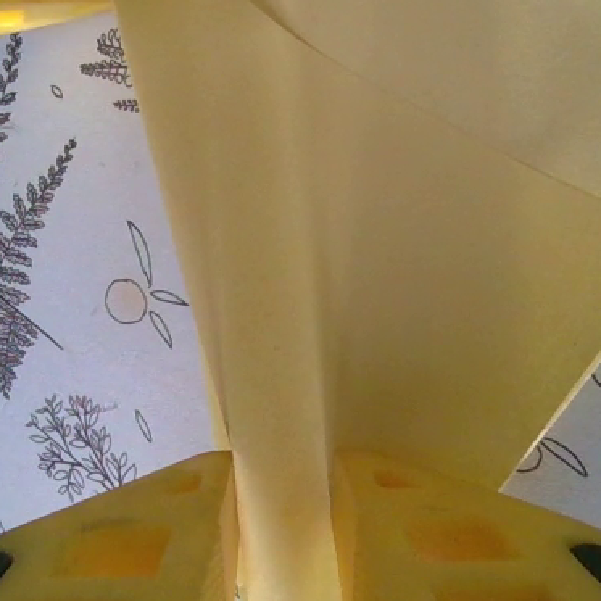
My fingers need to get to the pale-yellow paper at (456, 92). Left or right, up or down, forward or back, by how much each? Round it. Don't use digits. One inch right; two inches up; one inch forward.
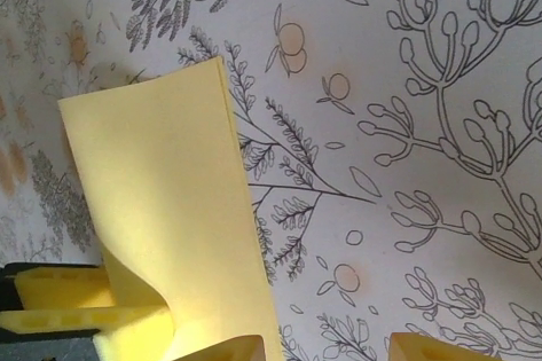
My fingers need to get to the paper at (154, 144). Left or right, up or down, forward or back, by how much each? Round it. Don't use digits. Three inches left; zero inches up; four inches forward.
